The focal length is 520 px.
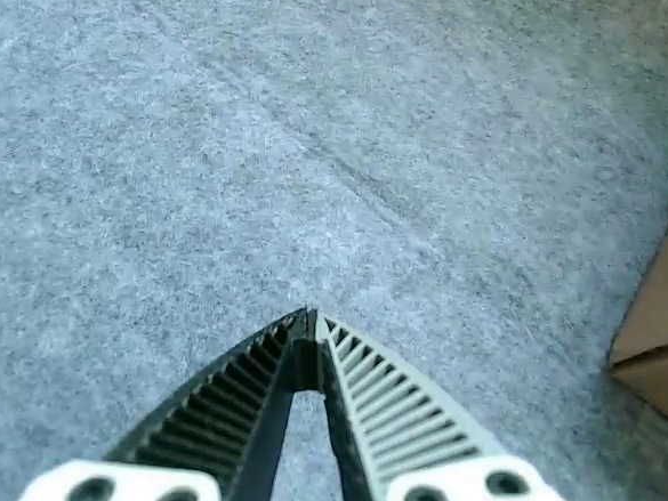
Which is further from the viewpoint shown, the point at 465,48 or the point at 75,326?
the point at 465,48

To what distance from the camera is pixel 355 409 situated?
0.09 m

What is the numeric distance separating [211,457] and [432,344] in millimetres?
103

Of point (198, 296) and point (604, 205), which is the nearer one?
point (198, 296)

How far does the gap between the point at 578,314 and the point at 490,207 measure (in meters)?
0.05

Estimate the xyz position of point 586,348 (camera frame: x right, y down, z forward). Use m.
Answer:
(0.090, 0.035, 0.187)

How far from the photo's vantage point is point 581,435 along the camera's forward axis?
0.17 metres

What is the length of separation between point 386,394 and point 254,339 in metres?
0.03

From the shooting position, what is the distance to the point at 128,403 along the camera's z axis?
0.14m

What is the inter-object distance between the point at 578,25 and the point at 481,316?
0.17m

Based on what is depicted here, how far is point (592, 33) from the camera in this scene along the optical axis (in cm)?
25.9

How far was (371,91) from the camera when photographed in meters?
0.21

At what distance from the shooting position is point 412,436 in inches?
3.45

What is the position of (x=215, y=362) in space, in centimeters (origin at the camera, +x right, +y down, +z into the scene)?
(-2.4, 2.3, 10.6)

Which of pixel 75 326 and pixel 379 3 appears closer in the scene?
pixel 75 326

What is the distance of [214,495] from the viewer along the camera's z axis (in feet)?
0.23

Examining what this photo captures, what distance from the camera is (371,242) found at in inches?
7.09

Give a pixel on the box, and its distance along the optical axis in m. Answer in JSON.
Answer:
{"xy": [667, 338], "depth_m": 0.155}
